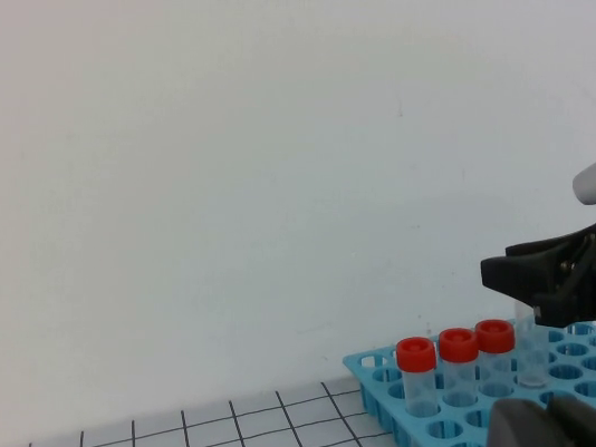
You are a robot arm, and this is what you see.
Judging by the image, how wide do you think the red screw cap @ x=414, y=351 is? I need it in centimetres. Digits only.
2.9
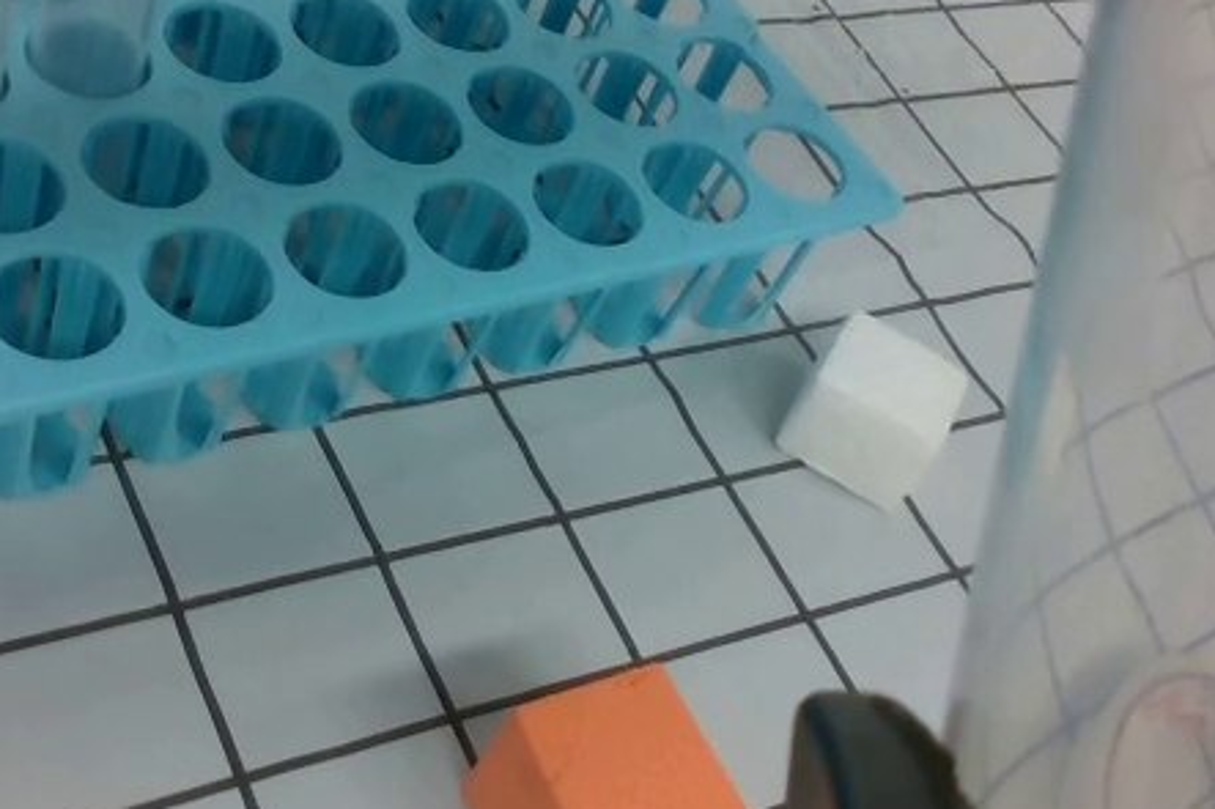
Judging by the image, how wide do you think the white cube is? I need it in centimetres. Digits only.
3.6
